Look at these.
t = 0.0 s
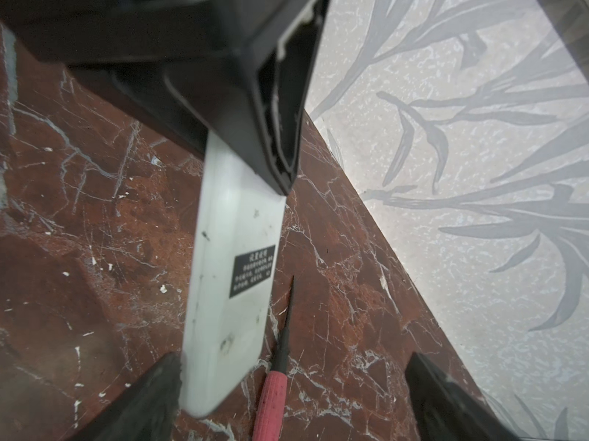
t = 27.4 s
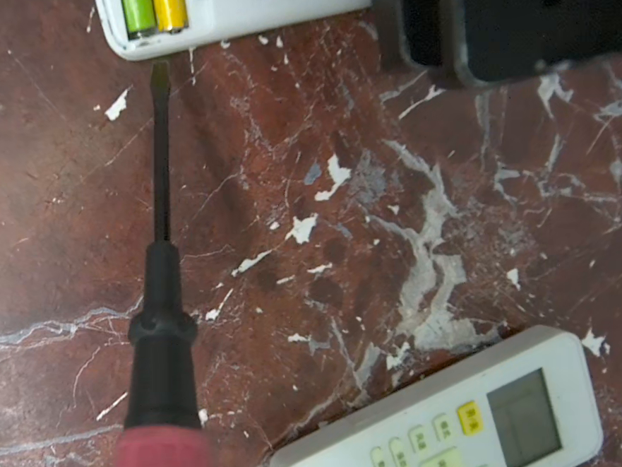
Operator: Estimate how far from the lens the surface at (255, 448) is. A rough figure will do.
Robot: 20 cm.
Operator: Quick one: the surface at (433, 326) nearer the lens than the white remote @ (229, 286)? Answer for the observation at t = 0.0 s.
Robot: No.
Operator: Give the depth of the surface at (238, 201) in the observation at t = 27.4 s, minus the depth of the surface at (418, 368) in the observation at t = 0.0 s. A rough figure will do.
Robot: 10 cm.
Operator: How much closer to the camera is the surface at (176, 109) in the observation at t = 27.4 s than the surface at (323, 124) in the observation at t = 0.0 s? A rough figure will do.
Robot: 39 cm.
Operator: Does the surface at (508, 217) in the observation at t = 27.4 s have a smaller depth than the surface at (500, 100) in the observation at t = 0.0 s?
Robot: Yes.
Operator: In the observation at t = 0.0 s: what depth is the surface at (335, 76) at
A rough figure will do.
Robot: 52 cm.
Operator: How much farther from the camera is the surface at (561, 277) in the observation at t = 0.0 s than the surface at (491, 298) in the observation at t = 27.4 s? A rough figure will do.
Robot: 20 cm.
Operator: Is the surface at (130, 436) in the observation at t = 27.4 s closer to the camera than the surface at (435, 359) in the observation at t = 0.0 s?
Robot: Yes.
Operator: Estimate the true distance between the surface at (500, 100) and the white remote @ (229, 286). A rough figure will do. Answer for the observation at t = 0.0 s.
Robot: 51 cm.
